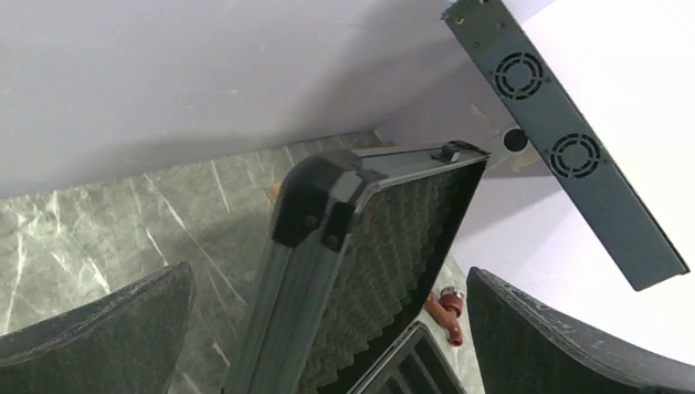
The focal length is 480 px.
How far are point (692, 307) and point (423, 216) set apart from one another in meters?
0.639

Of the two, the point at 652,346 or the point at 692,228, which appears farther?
the point at 652,346

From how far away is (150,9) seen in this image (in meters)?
0.253

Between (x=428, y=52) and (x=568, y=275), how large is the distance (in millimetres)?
487

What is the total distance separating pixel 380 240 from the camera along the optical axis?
35.7 centimetres

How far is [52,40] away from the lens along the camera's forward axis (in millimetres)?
229

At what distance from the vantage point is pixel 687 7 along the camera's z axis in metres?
0.723

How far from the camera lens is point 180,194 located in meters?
0.448

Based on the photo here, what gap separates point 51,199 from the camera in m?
0.347

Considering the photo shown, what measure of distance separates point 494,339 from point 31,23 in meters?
0.230

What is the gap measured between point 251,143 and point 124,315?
1.491ft

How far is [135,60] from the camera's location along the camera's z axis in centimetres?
28.4

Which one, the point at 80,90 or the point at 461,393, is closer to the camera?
the point at 80,90

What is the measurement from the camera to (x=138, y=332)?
0.358ft

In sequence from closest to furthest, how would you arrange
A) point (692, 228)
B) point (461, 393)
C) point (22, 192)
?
point (22, 192)
point (461, 393)
point (692, 228)

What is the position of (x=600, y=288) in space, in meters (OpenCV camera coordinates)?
(0.452, 0.163, 0.841)

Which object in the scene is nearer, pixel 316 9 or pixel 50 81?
pixel 50 81

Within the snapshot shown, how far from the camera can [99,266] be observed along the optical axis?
0.347 meters

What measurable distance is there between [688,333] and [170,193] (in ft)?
2.826

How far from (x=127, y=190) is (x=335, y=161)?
241 mm

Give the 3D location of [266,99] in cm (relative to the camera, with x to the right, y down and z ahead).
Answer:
(-7.7, -9.3, 46.1)

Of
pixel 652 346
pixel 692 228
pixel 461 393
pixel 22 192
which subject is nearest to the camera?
pixel 22 192

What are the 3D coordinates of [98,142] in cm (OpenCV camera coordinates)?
(-17.5, -3.8, 33.5)
